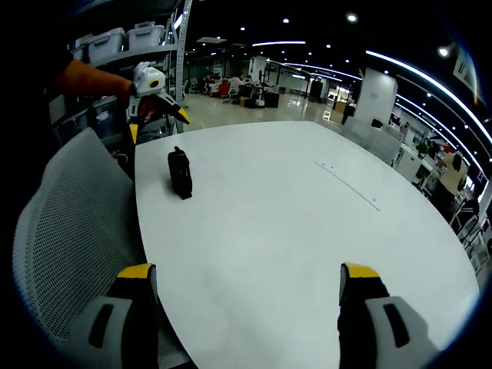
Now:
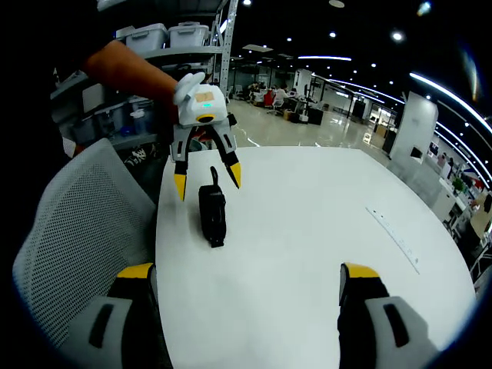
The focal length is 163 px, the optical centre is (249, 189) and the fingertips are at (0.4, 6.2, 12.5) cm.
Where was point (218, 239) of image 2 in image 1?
[186, 192]
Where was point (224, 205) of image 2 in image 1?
[188, 164]
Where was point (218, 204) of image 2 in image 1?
[183, 162]
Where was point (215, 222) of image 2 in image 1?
[182, 175]
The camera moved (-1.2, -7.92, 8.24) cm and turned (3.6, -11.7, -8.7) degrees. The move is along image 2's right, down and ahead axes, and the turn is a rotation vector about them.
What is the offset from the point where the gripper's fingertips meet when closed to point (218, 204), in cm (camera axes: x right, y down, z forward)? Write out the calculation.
In image 1: (183, 162)
Lens distortion: too large to triangulate
Depth ~ 27.8 cm
Right of the camera = (x - centre x) * depth / focal length = (218 - 249) * 27.8 / 163 = -5.3 cm
Down from the camera = (y - centre y) * depth / focal length = (204 - 189) * 27.8 / 163 = 2.6 cm
From the fingertips = (right, down, depth) - fingertips = (-5.3, 2.6, 27.8) - (0.4, 6.2, 12.5) = (-5.7, -3.6, 15.3) cm
Would the fingertips close on that exact spot? no
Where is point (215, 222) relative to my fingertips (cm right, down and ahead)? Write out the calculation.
In image 1: (182, 175)
Lens distortion: small
Corrected for the turn = (182, 175) rotated by (-3.6, 11.7, 8.7) degrees = (220, 179)
Parallax in y = 179 - 222 = -43 px
Pixels from centre = 179 - 189 = -10 px
Depth = (focal length * move down - pixels from centre * move ahead) / parallax = (163 * (-7.92) - (-10) * 8.24) / (-43) = (-1290.96 - (-82.4)) / (-43) = -1208.56 / (-43) = 28.1 cm
Right of the camera = (x - centre x) * depth / focal length = (215 - 249) * 28.1 / 163 = -5.9 cm
Down from the camera = (y - centre y) * depth / focal length = (222 - 189) * 28.1 / 163 = 5.7 cm
From the fingertips = (right, down, depth) - fingertips = (-5.9, 5.7, 28.1) - (0.4, 6.2, 12.5) = (-6.3, -0.5, 15.6) cm
Would the fingertips close on that exact spot? no
